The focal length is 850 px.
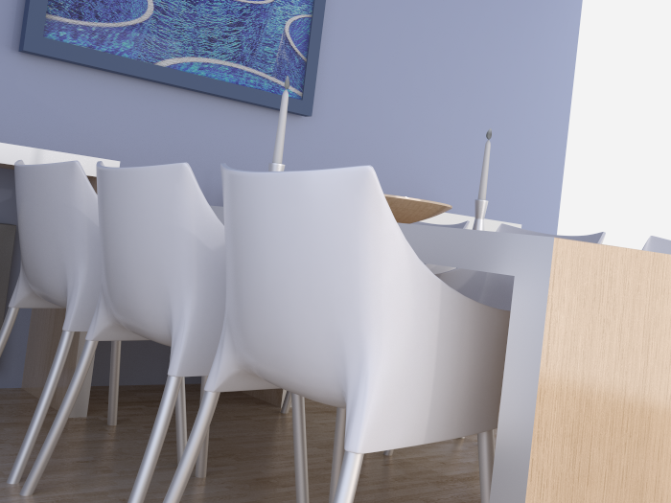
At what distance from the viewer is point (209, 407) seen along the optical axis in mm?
1614

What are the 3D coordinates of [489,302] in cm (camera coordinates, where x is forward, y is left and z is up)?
(293, -53, -18)

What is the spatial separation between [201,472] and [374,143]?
2155mm

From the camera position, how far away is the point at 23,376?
3.17 meters

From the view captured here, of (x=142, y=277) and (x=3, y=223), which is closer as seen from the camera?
(x=142, y=277)

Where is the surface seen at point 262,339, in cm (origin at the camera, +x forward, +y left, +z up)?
(145, 12, -15)

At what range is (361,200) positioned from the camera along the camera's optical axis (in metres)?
1.27

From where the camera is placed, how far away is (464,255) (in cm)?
142

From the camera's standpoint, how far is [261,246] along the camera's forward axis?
140cm

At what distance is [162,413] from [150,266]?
30cm

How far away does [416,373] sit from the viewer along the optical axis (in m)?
1.34

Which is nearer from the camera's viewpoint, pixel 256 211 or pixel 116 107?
pixel 256 211

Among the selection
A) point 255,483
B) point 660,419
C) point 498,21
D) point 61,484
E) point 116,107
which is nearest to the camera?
point 660,419

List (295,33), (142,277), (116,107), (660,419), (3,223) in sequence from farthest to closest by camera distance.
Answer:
(295,33)
(116,107)
(3,223)
(142,277)
(660,419)

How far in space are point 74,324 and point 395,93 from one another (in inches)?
93.3

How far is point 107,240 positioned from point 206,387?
47 cm

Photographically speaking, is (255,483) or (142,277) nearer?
(142,277)

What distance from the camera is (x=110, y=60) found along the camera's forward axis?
3175 millimetres

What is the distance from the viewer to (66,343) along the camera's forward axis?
218 centimetres

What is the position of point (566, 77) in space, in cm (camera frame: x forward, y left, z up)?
(494, -137, 103)

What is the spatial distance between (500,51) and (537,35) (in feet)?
1.08

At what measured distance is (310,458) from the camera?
263 cm

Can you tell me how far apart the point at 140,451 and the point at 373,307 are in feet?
4.73
